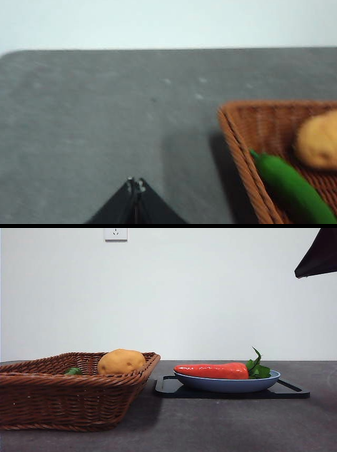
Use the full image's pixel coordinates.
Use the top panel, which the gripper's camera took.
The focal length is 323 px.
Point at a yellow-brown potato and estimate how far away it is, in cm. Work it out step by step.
Pixel: (329, 140)
Edges: (326, 111), (326, 170)
Size in pixels = 170 − 111 = 59 px
Physical size ≈ 6.2 cm
Depth = focal length × physical size ÷ size in pixels = 323 × 6.2 ÷ 59 = 33.9 cm
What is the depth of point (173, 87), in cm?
56.8
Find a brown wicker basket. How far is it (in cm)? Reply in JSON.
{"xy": [245, 158], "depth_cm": 28.1}
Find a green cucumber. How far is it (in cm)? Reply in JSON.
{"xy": [303, 202], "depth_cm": 26.8}
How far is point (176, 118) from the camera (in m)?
0.472
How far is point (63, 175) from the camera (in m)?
0.359
